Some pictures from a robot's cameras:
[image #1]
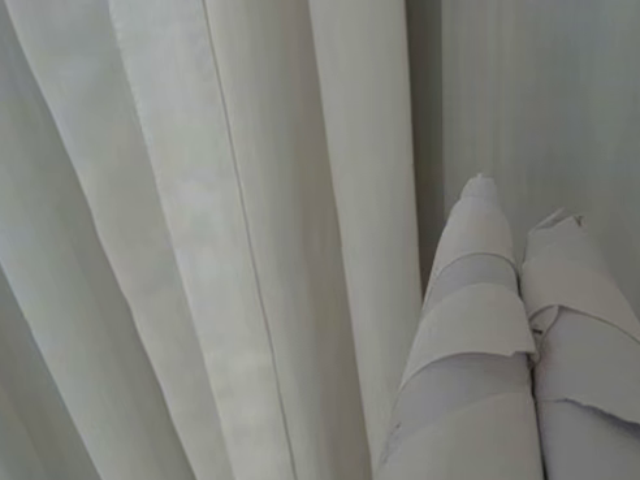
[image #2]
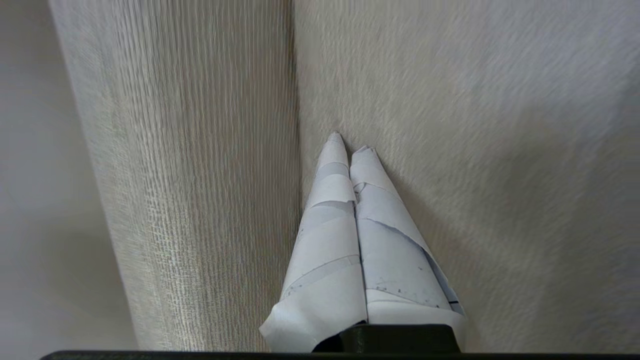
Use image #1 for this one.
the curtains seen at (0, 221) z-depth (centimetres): 41.9
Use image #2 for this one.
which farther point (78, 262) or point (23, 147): point (78, 262)
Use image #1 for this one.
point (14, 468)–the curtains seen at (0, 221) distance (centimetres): 30.0
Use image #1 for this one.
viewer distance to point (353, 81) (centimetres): 36.1
